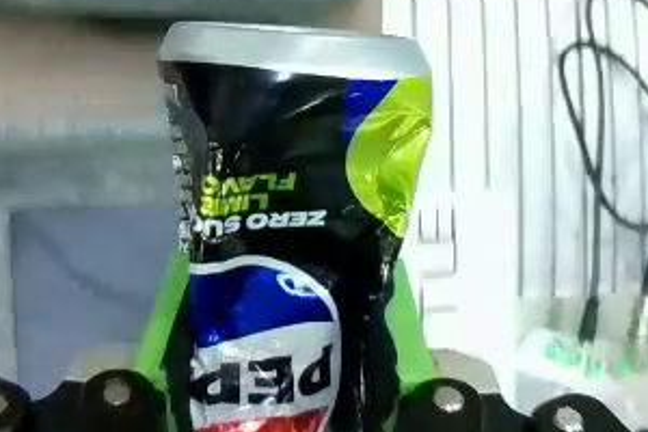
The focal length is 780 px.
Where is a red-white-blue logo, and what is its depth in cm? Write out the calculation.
Position in the image: (264, 363)
Opposite edges: (190, 373), (339, 374)
Size in the image = √((339 - 190)² + (374 - 373)²) = 149 px
Physical size ≈ 2.6 cm
Distance = focal length · physical size / size in the image = 780 · 2.6 / 149 = 13.6 cm
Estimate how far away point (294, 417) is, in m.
0.130
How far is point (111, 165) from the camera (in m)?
0.395
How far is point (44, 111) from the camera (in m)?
0.426
